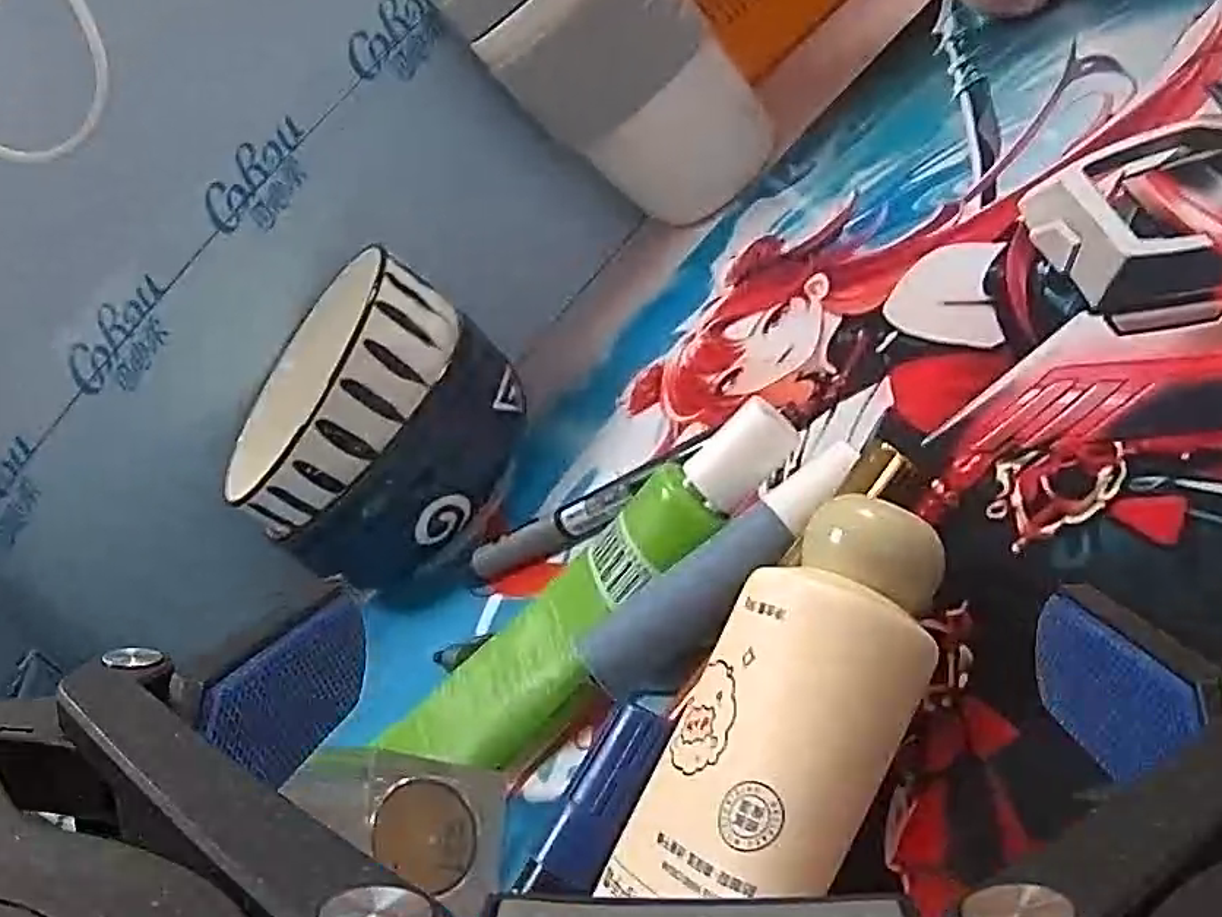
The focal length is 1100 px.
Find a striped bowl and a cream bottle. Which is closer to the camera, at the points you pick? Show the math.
Striped bowl: at (377, 449), depth ≈ 34.4 cm
Cream bottle: at (794, 742), depth ≈ 17.2 cm
Compare the depths: 17.2 < 34.4
Closer to the camera: cream bottle
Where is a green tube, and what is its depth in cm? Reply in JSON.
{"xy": [589, 610], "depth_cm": 25.1}
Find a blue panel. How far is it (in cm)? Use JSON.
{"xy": [151, 186], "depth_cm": 39.7}
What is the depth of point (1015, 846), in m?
0.16
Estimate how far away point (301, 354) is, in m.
0.40
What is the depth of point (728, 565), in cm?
22.9
